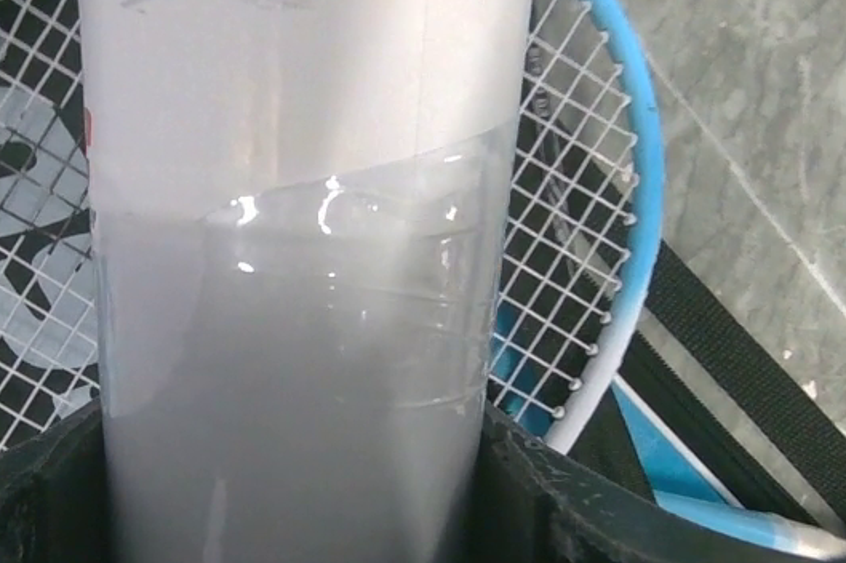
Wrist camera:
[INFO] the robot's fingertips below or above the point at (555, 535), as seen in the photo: Above
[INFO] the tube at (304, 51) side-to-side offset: Right by 0.003 meters
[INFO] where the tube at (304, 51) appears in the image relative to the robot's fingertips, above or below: Above
